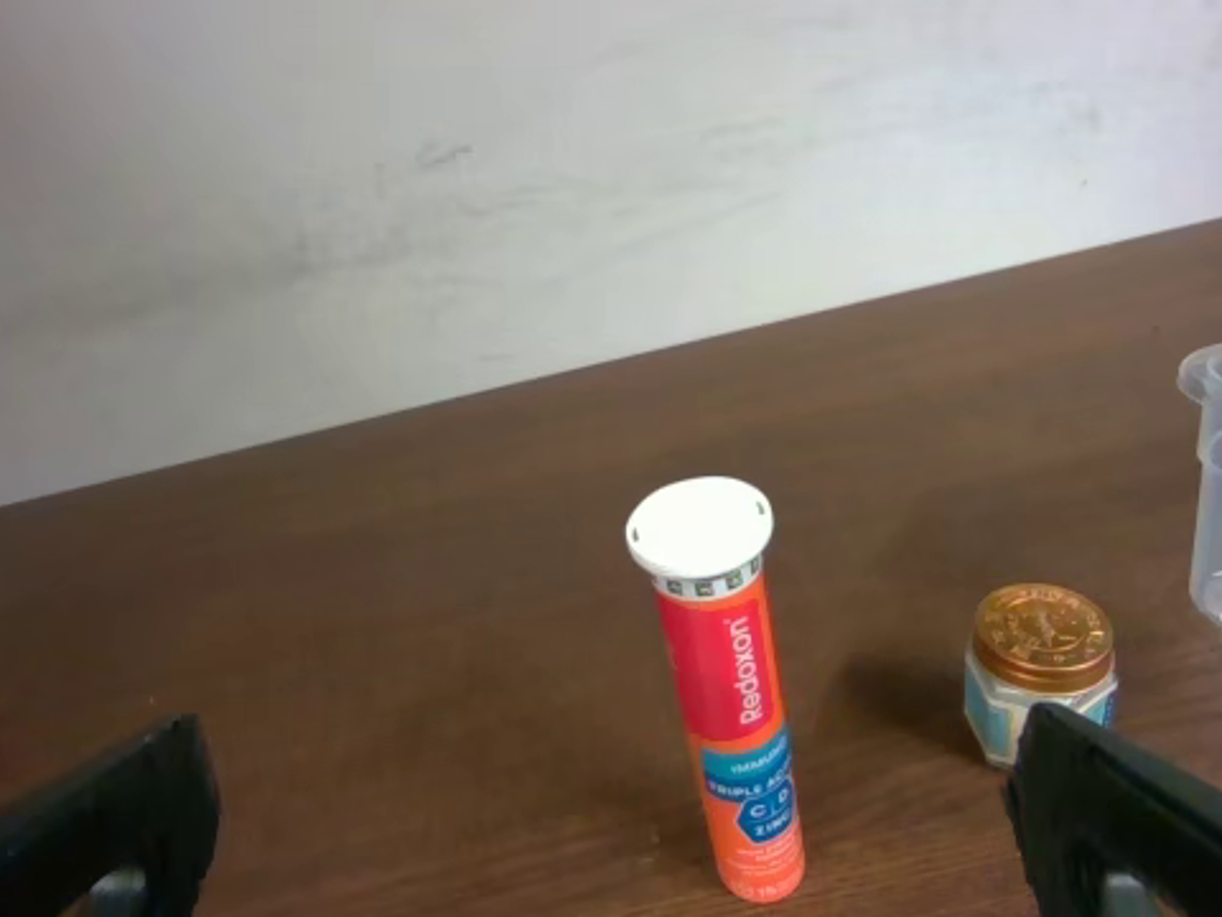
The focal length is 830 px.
distance camera the small gold-lidded jar near (1039, 658)
[a] 0.435 m
[b] 1.430 m
[c] 0.789 m
[d] 0.240 m
-> d
the white cap near (701, 523), width
[a] 0.032 m
[b] 0.009 m
[c] 0.017 m
-> a
distance from camera to the white cap near (701, 523)?
[a] 0.183 m
[b] 0.085 m
-> a
Compute the norm of the vector from the small gold-lidded jar near (1039, 658) to the white cap near (701, 523).
[a] 0.127 m
[b] 0.060 m
[c] 0.029 m
-> a
